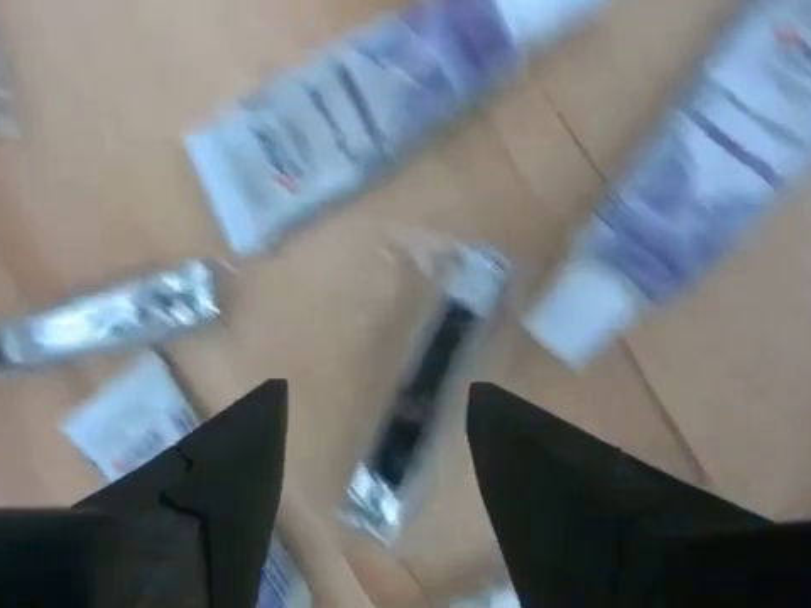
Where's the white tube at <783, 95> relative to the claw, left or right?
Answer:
Right
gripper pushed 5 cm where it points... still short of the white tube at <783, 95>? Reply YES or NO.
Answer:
NO
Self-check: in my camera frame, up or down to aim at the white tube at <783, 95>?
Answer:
Up
